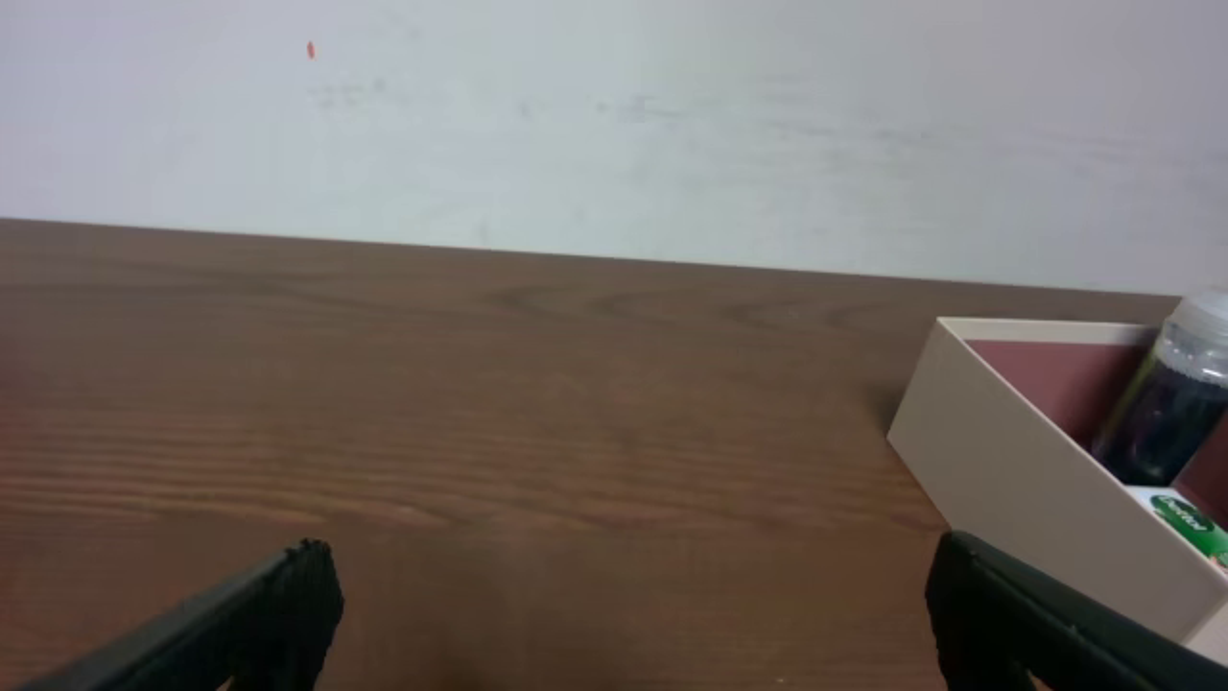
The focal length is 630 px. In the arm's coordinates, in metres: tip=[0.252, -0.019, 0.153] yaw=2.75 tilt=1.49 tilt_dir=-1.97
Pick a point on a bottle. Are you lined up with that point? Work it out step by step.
Bottle: at (1171, 409)
Spot straight below the gripper: below the image
Offset right in the image ≈ 0.327 m
Offset up in the image ≈ 0.218 m
Image right, in the arm's axes = (cos(yaw), sin(yaw)) = (cos(2.75), sin(2.75)) = (-0.924, 0.382)
Image up, in the arm's axes = (-sin(yaw), cos(yaw)) = (-0.382, -0.924)
Move = offset right · image right + offset up · image up = 0.327 · (-0.924, 0.382) + 0.218 · (-0.382, -0.924) = (-0.385, -0.077) m
Goal = tip + move = (0.252, -0.019) + (-0.385, -0.077) = (-0.133, -0.096) m
Length of the move = √((-0.385)² + (-0.077)²) = 0.393 m
Lined up (within 0.02 m)? 0.393 ≥ 0.02, so no
